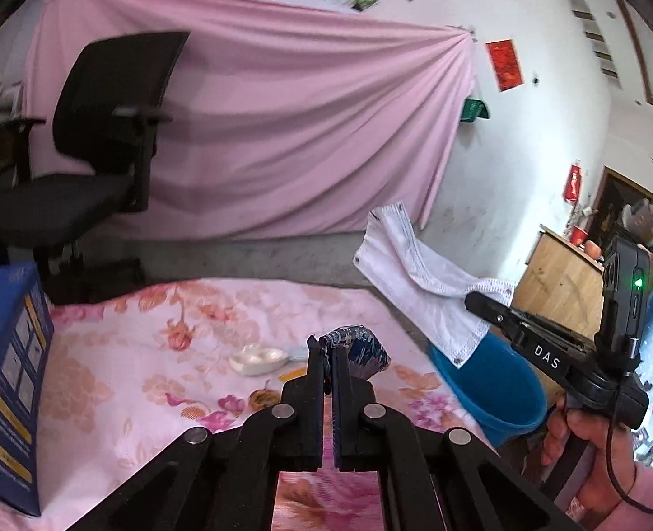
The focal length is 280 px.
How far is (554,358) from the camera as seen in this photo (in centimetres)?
12.4

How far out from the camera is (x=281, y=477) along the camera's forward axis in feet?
0.445

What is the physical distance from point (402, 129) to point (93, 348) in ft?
4.018

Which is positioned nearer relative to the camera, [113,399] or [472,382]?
[113,399]

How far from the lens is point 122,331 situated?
20.9 cm

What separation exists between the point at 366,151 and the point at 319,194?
26.4 centimetres

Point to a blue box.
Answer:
(4, 378)

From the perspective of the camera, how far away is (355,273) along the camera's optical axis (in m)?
1.449

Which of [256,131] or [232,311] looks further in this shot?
[256,131]

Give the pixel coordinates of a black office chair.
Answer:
(96, 138)

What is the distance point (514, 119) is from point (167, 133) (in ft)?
6.214

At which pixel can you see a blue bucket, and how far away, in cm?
[499, 387], 45.8 cm

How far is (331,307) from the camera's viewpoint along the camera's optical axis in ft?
1.211

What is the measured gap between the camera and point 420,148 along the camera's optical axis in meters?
1.135

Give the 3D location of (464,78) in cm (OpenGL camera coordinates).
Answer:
(67.1, 92.5, -100.4)

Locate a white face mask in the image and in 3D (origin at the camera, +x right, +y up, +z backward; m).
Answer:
[417, 274], at (0.081, -0.007, -0.239)

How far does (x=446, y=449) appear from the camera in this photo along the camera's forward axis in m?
0.057

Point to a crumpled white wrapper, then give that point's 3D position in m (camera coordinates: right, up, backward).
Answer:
(258, 359), at (-0.064, -0.088, -0.247)

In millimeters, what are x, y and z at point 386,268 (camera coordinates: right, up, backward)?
(57, -2, -261)

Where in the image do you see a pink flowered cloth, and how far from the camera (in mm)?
(141, 364), 183 mm

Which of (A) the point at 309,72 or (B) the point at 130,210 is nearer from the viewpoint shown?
(B) the point at 130,210

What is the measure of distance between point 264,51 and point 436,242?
1.338 metres

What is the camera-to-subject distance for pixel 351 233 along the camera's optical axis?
1.314 metres
